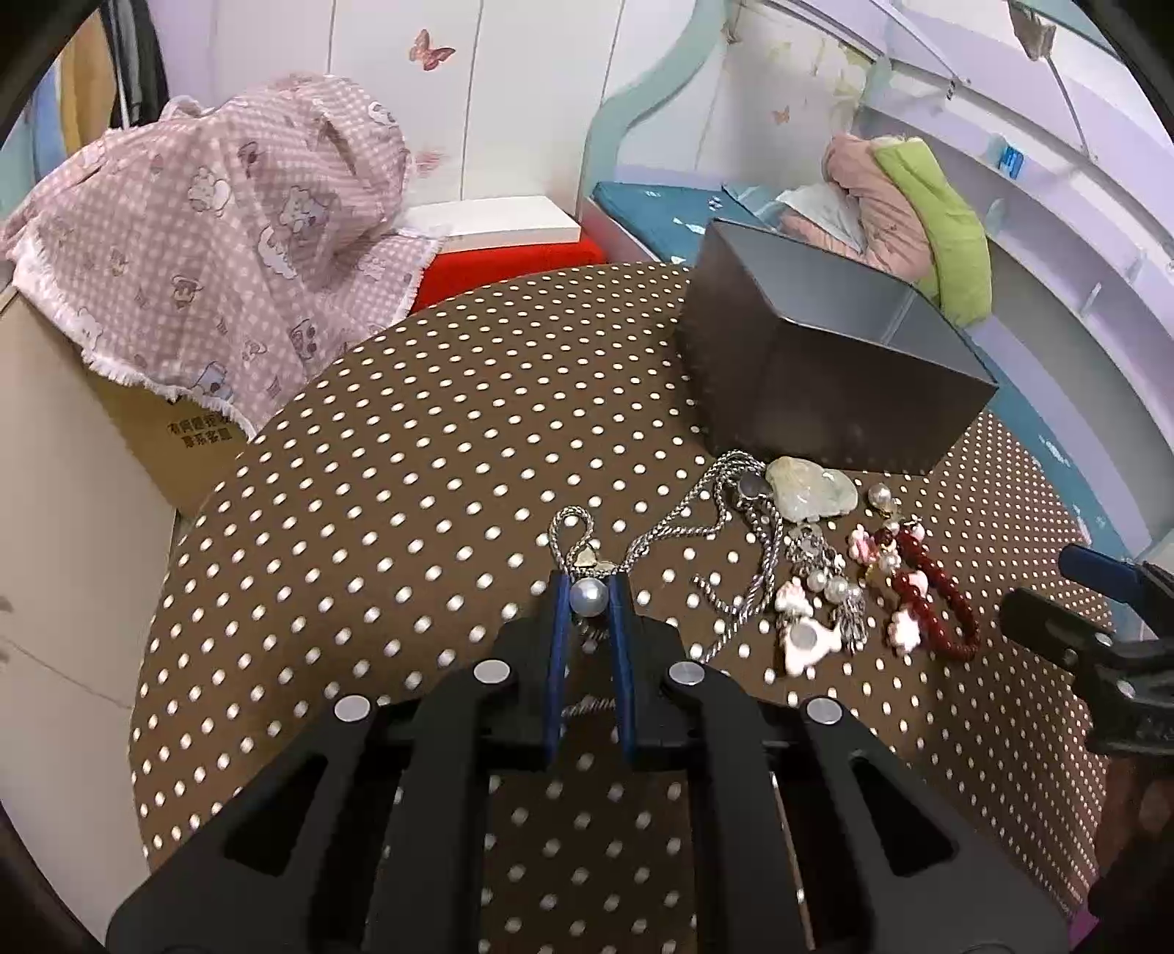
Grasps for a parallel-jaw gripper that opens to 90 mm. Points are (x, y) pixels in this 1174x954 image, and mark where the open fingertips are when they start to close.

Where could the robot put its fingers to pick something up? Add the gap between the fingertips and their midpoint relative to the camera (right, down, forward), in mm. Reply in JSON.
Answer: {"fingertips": [[778, 560], [839, 680]], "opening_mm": 50, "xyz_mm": [76, 50, 136]}

